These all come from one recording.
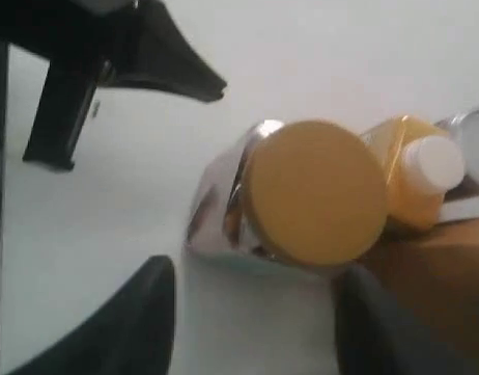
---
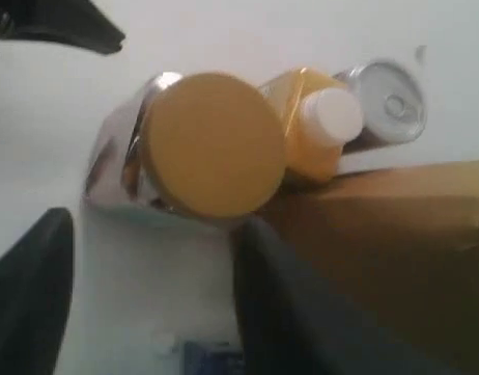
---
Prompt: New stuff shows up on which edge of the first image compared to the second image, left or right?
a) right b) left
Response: b) left

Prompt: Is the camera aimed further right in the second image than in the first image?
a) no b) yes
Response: b) yes

